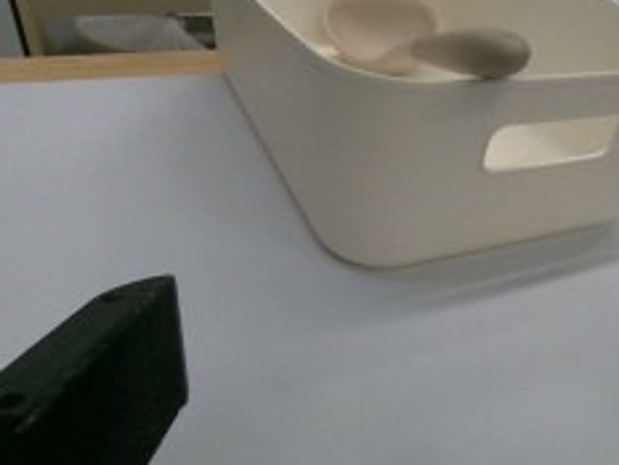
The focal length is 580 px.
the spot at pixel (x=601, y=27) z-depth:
12 inches
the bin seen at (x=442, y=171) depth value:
9 inches
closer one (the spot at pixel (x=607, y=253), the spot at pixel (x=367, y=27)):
the spot at pixel (x=607, y=253)
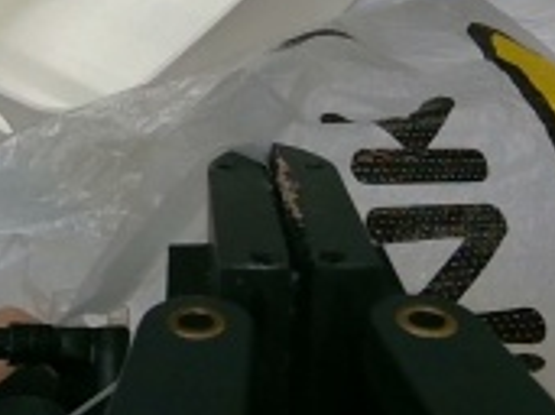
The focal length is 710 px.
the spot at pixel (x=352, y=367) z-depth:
3 inches
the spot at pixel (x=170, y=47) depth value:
15 inches
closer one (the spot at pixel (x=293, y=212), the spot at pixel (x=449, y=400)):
the spot at pixel (x=449, y=400)
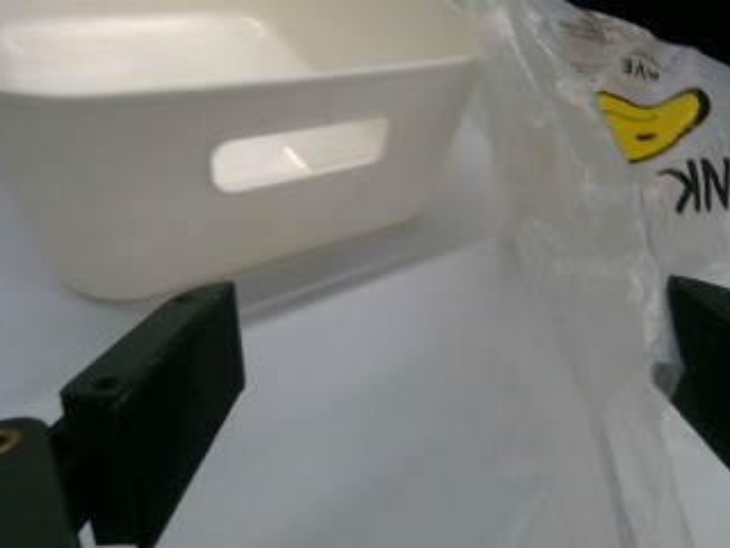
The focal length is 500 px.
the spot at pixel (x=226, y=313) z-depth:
4 inches
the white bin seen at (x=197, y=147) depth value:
6 inches
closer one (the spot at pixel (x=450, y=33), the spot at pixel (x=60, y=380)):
the spot at pixel (x=60, y=380)
